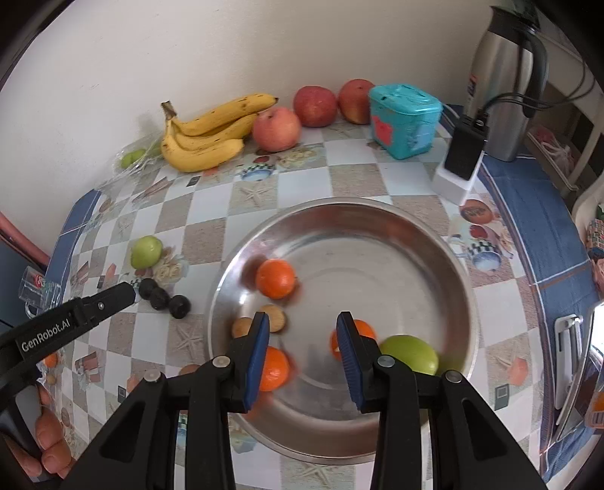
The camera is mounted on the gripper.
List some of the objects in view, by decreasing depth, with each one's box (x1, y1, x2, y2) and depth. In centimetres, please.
green fruit: [120, 149, 145, 169]; 40.5 cm
clear plastic bag: [110, 134, 162, 176]; 39.7 cm
yellow banana bunch: [161, 117, 244, 172]; 32.9 cm
yellow banana bunch: [174, 113, 257, 151]; 32.9 cm
yellow banana bunch: [172, 93, 278, 136]; 31.8 cm
red apple: [293, 86, 337, 127]; 30.2 cm
red apple: [338, 79, 374, 124]; 29.1 cm
red apple: [253, 107, 301, 152]; 28.4 cm
green fruit: [131, 236, 163, 269]; 25.4 cm
black round fruit: [139, 278, 158, 300]; 24.1 cm
black round fruit: [149, 286, 170, 310]; 23.1 cm
black round fruit: [168, 295, 191, 319]; 22.1 cm
large metal bowl: [205, 198, 478, 464]; 22.0 cm
teal plastic container: [369, 84, 442, 159]; 21.7 cm
orange fruit: [256, 259, 296, 300]; 20.2 cm
orange fruit: [330, 319, 377, 360]; 16.7 cm
orange fruit: [259, 346, 290, 392]; 16.6 cm
black power adapter: [444, 113, 488, 181]; 16.4 cm
green fruit: [380, 335, 439, 375]; 14.8 cm

